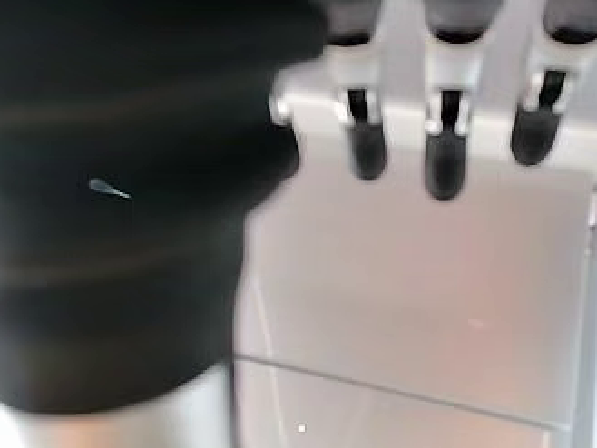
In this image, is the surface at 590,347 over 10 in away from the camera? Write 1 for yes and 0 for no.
1
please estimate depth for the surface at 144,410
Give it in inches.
2.7 in
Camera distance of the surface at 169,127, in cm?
6.1 cm
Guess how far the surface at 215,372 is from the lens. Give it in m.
0.074 m
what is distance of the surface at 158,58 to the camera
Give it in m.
0.058 m
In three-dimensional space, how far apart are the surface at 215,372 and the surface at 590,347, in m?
0.697 m
